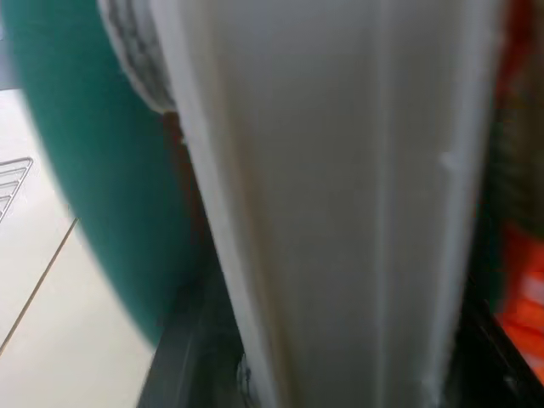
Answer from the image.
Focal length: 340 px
Report the depth value at the spot at pixel column 172, row 296.
1: 0.032 m 2: 0.066 m
Answer:
2: 0.066 m
Distance of the spot at pixel column 190, row 298 from the lens?
1: 0.134 m 2: 0.061 m
Answer:
2: 0.061 m
Along the viewing direction, how far away is the spot at pixel column 453, row 366?
1: 0.112 m 2: 0.387 m 3: 0.208 m 4: 0.060 m
Answer:
4: 0.060 m
